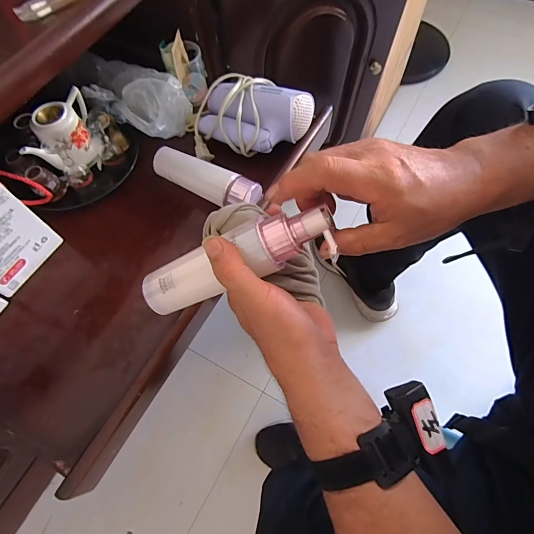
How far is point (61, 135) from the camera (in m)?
0.488
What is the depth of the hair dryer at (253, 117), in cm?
52.4
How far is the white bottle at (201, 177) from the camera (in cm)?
49.7
